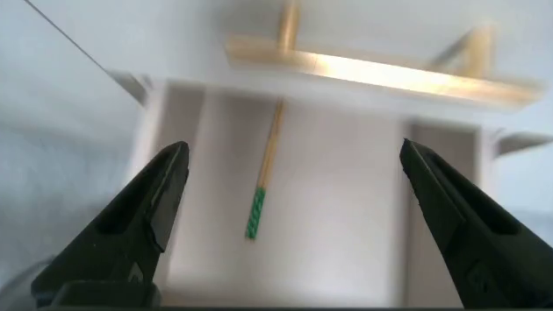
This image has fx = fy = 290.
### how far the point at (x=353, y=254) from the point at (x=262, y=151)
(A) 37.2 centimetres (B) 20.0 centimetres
(B) 20.0 centimetres

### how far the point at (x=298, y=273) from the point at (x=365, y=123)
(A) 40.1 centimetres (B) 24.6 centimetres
(B) 24.6 centimetres

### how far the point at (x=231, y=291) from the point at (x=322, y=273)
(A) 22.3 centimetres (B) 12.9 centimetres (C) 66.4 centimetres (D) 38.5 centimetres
(B) 12.9 centimetres

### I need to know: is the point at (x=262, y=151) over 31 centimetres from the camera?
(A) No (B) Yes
(B) Yes

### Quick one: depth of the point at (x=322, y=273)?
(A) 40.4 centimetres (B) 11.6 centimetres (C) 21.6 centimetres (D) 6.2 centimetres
(A) 40.4 centimetres

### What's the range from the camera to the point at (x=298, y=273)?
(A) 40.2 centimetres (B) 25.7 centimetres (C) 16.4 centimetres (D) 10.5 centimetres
(A) 40.2 centimetres

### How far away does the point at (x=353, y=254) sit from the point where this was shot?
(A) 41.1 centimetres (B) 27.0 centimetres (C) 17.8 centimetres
(A) 41.1 centimetres

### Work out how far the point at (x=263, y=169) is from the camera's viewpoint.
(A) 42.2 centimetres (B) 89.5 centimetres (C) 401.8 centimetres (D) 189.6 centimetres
(A) 42.2 centimetres

